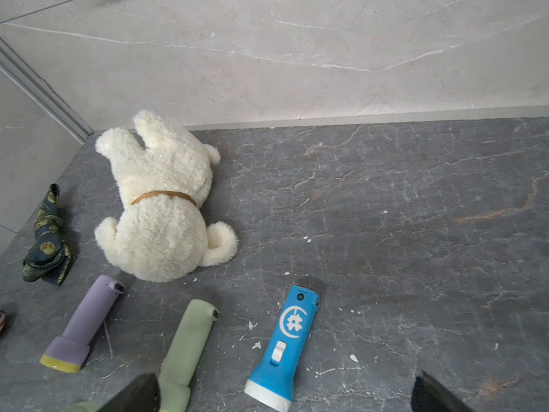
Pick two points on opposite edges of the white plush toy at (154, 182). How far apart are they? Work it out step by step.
True size ≈ 23.8 cm
Endpoints: (140, 111), (174, 278)
Size in pixels = √((174 − 140)² + (278 − 111)²) = 170 px
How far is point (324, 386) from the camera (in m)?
0.274
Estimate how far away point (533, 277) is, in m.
0.268
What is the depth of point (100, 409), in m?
0.075
